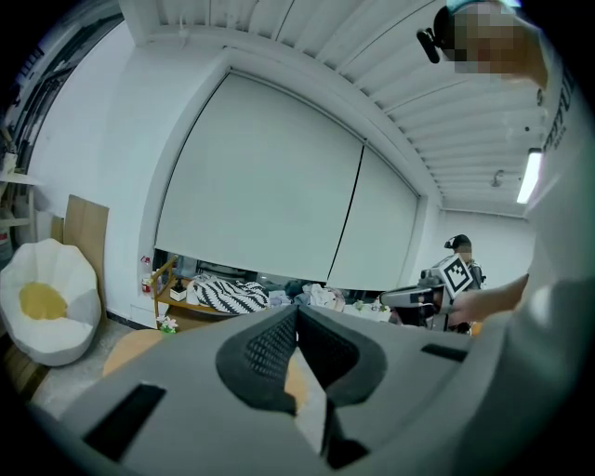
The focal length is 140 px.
Q: In terms of distance to the camera, which is greater: the point at x=226, y=192 or the point at x=416, y=174?
A: That's the point at x=416, y=174.
Q: Tell me the distance from the viewpoint to the point at x=215, y=207. Roughly is fine.
A: Looks like 104 cm.
Q: Of the point at x=283, y=238 and the point at x=361, y=233, which is a longer way from the camera?
A: I'd go with the point at x=361, y=233.
Q: How far does the point at x=194, y=244 lie from the point of view of this shot? Roughly is fine.
A: 101 cm, roughly.
Q: Is the point at x=340, y=274 less than 240 cm from the camera? Answer yes or no.
A: yes
